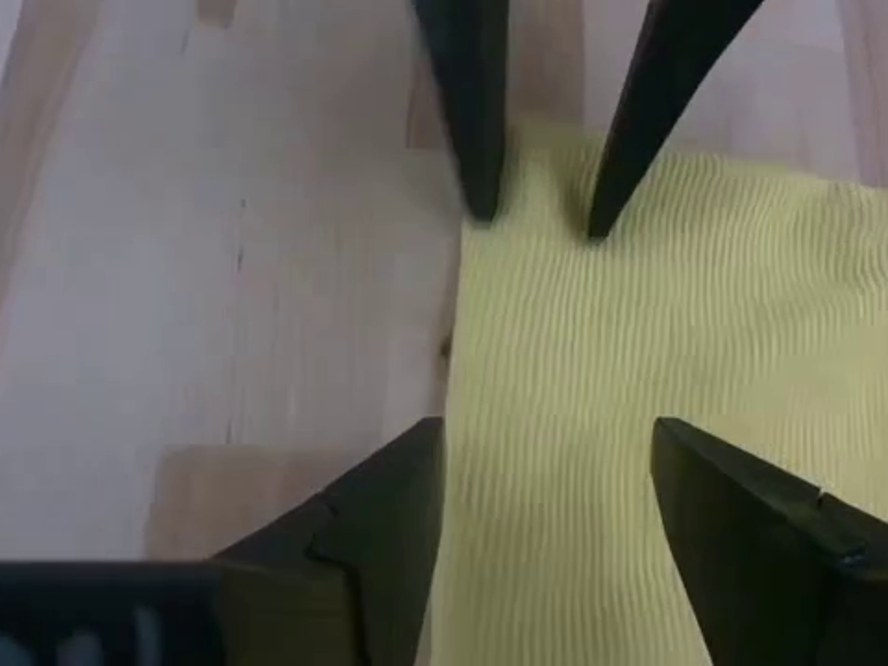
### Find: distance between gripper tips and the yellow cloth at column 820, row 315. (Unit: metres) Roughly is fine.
0.09

